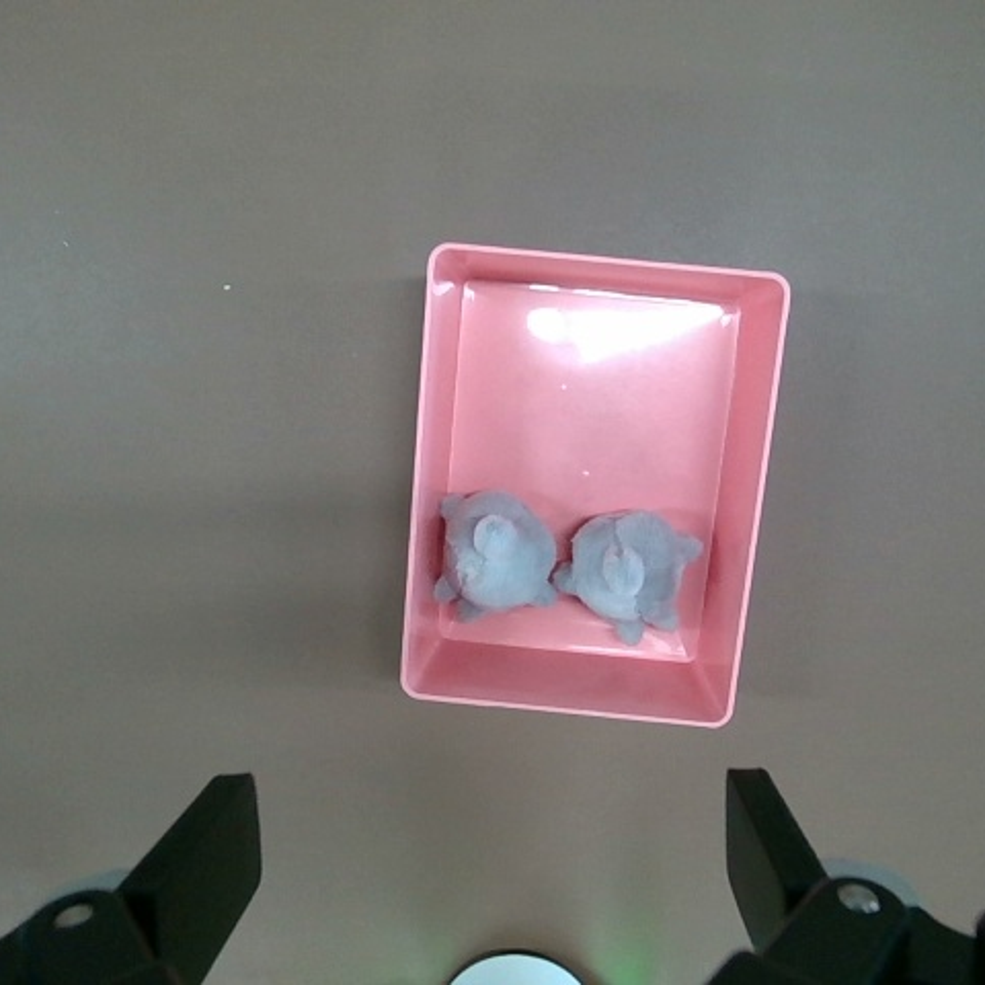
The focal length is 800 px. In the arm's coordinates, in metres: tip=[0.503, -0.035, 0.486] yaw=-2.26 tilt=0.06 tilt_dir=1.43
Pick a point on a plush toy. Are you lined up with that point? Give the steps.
Plush toy: at (628, 555)
Where the gripper would land: (558, 479)
Offset right in the picture ≈ 0.053 m
Offset up in the picture ≈ -0.047 m
Picture right, in the arm's axes = (cos(yaw), sin(yaw)) = (cos(-2.26), sin(-2.26)) = (-0.636, -0.772)
Picture up, in the arm's axes = (-sin(yaw), cos(yaw)) = (0.772, -0.636)
Move = offset right × picture right + offset up × picture up = 0.053 × (-0.636, -0.772) + (-0.047) × (0.772, -0.636) = (-0.070, -0.011) m
New position = tip + move = (0.503, -0.035) + (-0.070, -0.011) = (0.433, -0.046) m
Distance to move = √((-0.070)² + (-0.011)²) = 0.071 m
Lined up (within 0.02 m)? 0.071 ≥ 0.02, so no
